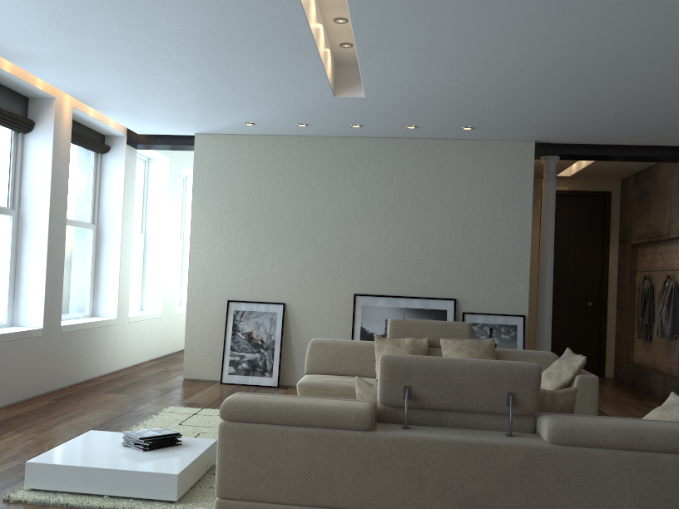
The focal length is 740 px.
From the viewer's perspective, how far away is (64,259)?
7.67m

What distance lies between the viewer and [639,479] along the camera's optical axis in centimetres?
341

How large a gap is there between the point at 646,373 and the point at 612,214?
2660 mm

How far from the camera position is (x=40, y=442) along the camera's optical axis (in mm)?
5332

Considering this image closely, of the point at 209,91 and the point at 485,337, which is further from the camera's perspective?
the point at 485,337

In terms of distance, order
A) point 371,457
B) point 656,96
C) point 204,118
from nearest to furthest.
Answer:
point 371,457 < point 656,96 < point 204,118

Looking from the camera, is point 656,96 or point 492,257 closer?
point 656,96

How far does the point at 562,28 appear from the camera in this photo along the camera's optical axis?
486 centimetres

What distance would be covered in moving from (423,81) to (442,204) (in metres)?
2.63

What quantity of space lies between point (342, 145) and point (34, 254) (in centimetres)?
368

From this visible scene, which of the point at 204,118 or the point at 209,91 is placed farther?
the point at 204,118

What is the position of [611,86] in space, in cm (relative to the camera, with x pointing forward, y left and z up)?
(622, -224, 138)

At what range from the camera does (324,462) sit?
3523 millimetres

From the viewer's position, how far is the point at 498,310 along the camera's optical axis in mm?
8567

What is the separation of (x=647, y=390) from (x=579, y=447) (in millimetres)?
6998

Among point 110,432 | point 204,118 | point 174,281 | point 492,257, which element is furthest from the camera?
point 174,281

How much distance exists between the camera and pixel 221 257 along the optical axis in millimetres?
8847

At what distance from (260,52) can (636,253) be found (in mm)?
7271

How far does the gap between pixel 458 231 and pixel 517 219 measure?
680 mm

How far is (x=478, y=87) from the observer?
638 centimetres

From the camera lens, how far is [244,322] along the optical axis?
8.74m

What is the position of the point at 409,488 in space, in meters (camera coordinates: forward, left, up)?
(3.49, -0.33, -1.10)

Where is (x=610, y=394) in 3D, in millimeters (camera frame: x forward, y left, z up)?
(9483, -3416, -1772)
